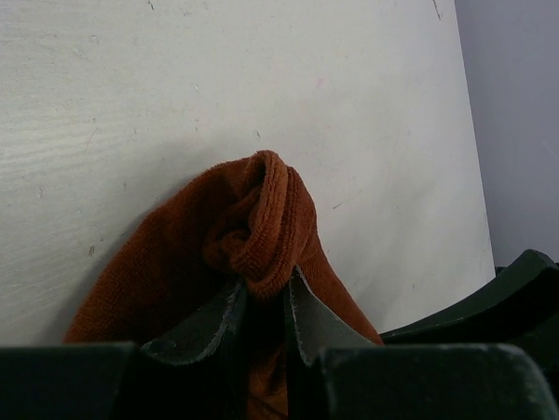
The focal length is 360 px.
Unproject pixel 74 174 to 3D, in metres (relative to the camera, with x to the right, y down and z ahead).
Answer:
(-0.072, -0.013, 0.128)

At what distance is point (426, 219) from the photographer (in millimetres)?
366

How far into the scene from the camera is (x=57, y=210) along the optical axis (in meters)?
0.123

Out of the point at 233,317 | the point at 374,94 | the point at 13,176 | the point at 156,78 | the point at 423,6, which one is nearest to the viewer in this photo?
the point at 233,317

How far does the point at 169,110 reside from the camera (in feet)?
0.515

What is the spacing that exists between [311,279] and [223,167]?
0.059 meters

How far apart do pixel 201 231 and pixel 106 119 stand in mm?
55

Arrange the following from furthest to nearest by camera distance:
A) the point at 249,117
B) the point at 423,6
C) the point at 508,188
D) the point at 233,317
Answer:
the point at 508,188, the point at 423,6, the point at 249,117, the point at 233,317

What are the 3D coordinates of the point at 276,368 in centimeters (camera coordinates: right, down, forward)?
(-0.1, 5.7, 13.1)

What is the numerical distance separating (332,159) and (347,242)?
59mm

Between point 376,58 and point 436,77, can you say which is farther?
point 436,77

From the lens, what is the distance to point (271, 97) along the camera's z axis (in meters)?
0.205

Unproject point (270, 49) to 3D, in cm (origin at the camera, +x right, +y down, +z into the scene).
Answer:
(-0.5, -9.2, 20.7)

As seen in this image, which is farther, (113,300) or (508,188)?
(508,188)

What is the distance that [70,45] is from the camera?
0.424 feet

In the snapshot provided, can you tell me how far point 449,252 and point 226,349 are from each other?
39.8 cm

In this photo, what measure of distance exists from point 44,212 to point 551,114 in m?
0.630

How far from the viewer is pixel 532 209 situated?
0.573 metres

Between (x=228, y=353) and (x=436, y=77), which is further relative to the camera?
(x=436, y=77)

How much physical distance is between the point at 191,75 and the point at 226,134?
0.103 feet

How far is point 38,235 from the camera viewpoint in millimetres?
119

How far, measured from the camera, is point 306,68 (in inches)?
9.12

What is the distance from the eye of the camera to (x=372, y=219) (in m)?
0.282
